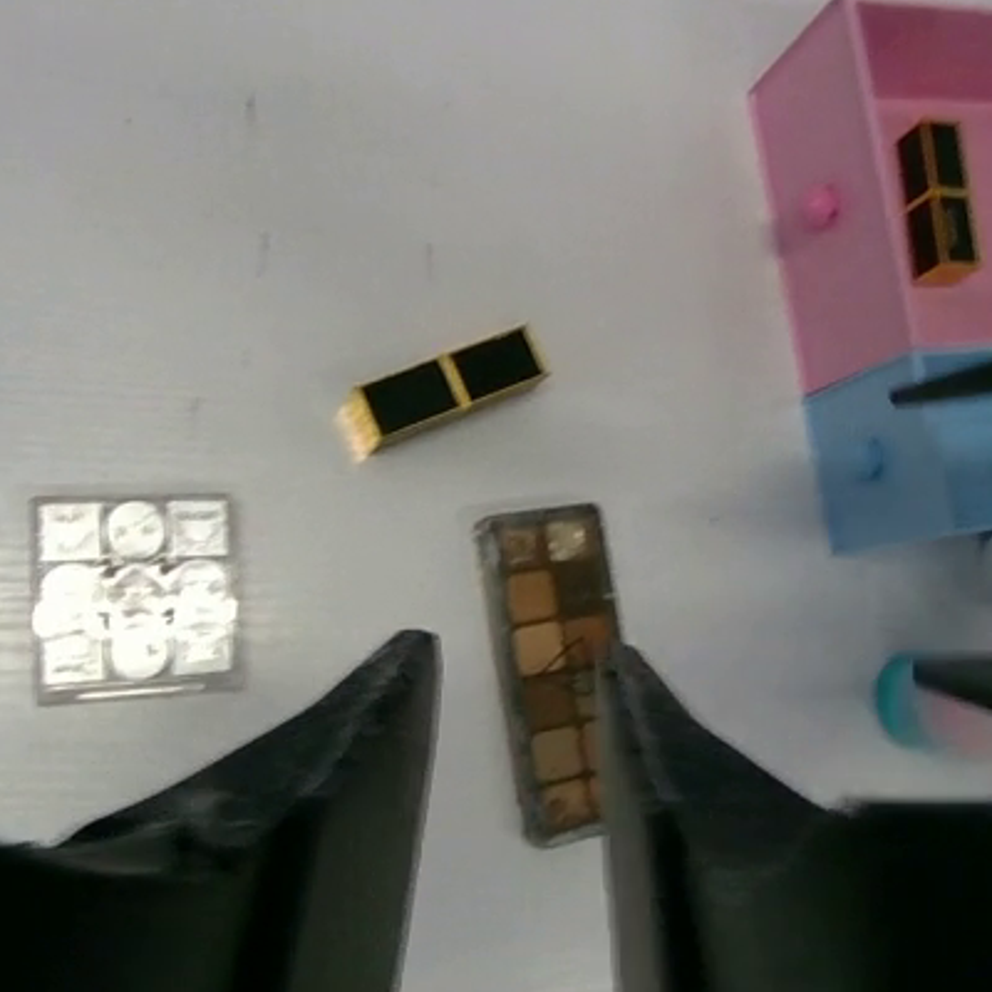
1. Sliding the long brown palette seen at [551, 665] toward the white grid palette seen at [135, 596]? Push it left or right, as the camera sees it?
left
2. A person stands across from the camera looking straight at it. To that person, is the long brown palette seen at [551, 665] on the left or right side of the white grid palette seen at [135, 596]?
left
